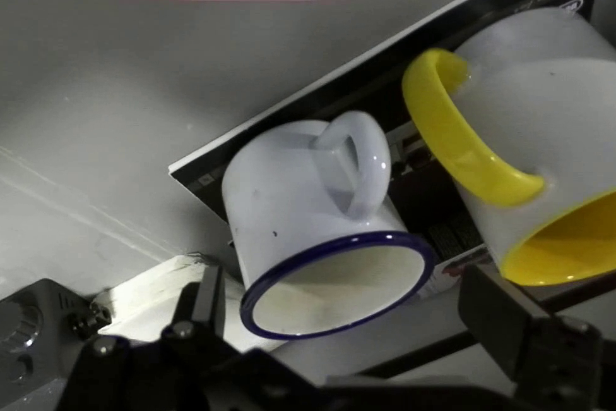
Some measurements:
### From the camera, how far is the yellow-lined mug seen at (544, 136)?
About 16.0 cm.

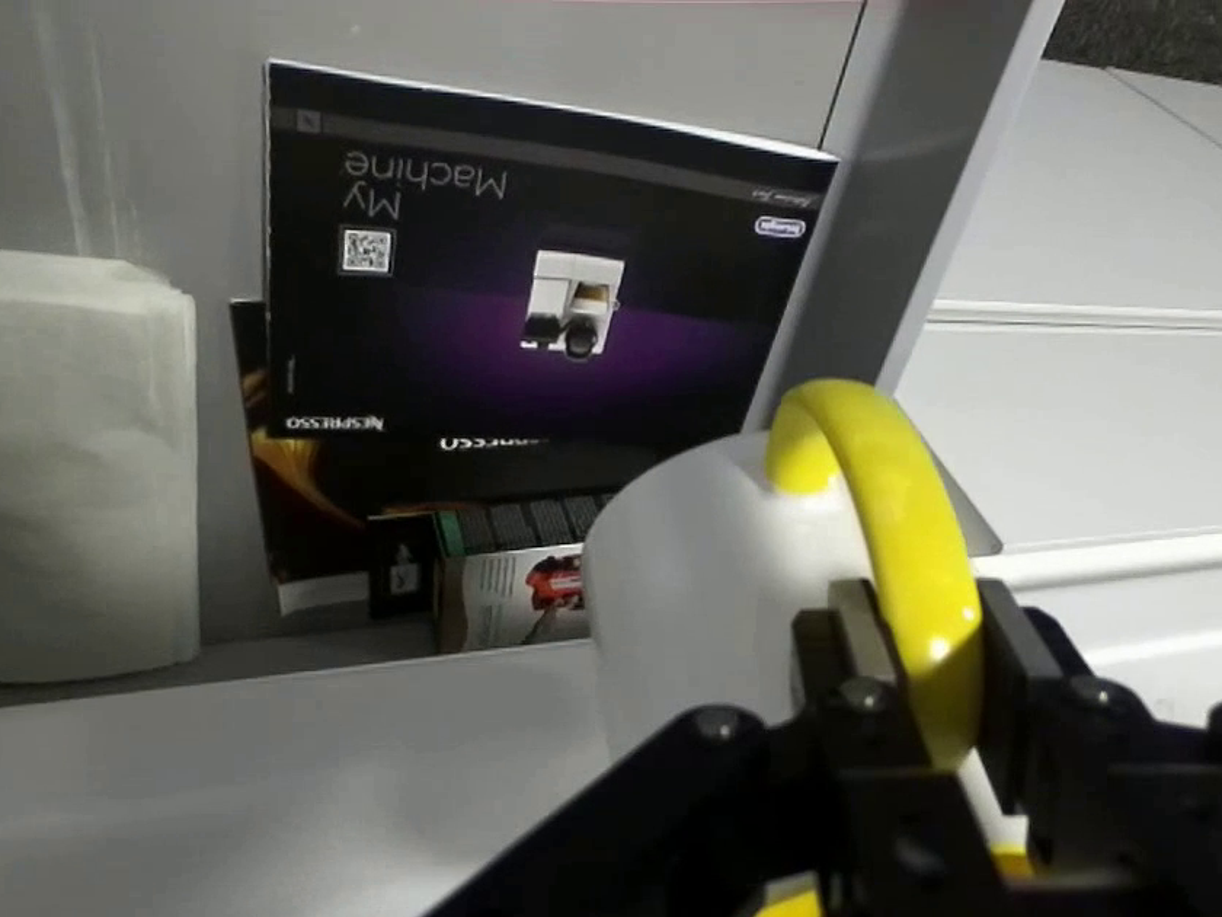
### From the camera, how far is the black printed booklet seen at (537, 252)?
About 38.3 cm.

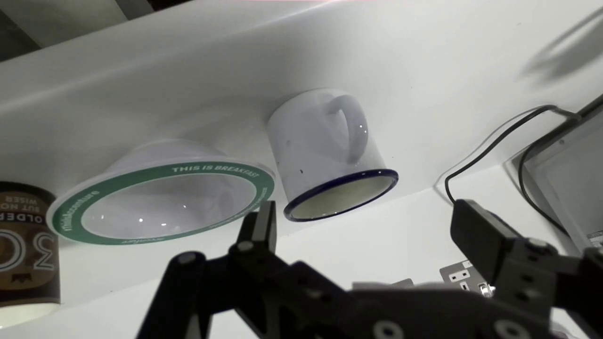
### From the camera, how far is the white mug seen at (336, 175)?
About 21.5 cm.

